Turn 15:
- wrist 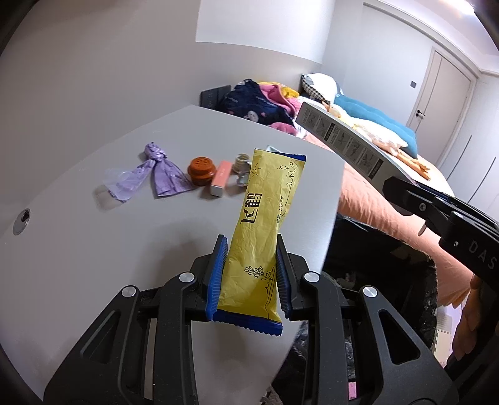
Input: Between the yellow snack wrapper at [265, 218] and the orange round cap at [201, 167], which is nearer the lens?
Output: the yellow snack wrapper
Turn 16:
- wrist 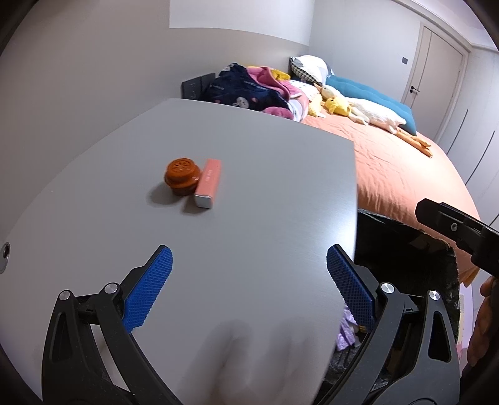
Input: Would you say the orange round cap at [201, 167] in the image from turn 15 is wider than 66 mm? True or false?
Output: false
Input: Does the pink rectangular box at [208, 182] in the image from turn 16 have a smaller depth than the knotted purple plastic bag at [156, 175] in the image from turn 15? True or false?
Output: true
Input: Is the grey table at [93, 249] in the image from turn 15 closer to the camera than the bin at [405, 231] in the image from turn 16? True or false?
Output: true
